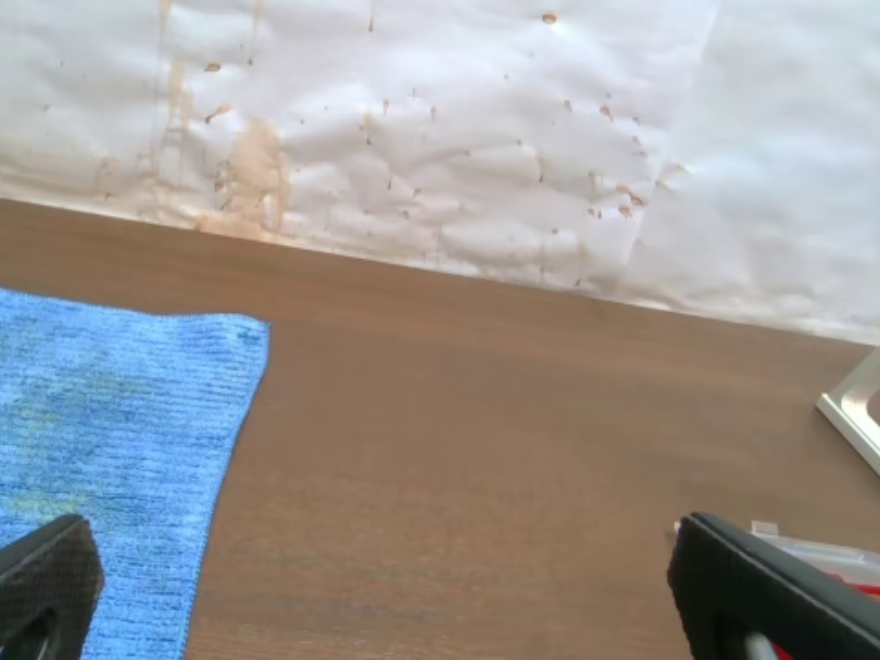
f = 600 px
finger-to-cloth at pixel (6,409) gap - 31.8 cm
